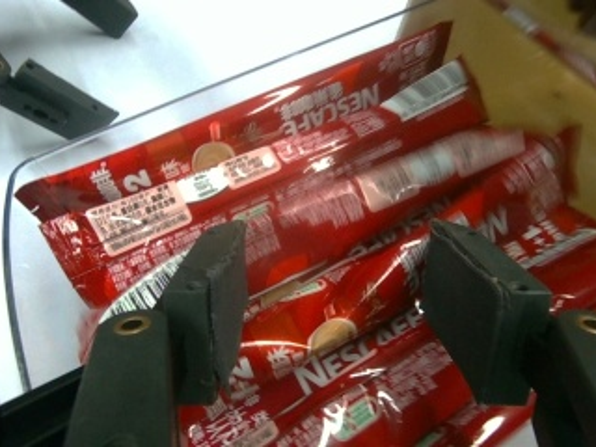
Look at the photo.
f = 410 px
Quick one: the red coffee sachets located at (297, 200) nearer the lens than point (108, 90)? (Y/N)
Y.
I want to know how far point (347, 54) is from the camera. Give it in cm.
25.8 cm.
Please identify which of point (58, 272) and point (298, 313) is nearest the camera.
Point (298, 313).
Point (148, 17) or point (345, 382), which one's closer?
Point (345, 382).
